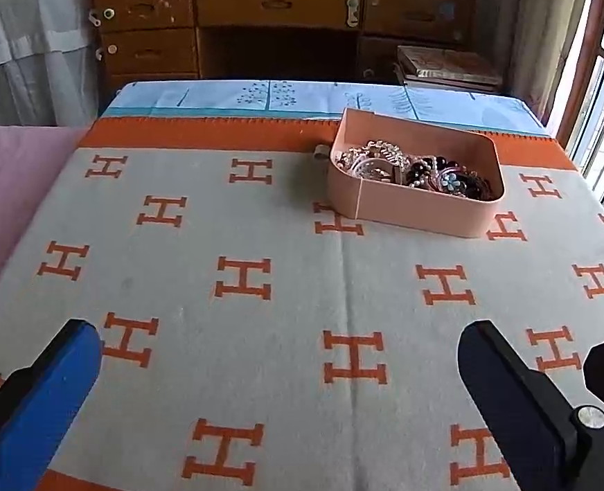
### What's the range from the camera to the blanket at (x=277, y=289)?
Approximately 347 mm.

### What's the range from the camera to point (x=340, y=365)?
Approximately 301 mm.

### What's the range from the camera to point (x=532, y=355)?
Approximately 304 mm.

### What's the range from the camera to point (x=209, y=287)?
Approximately 345 mm.

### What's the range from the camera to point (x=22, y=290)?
Approximately 326 mm.

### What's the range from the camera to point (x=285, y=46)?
Approximately 1458 mm.

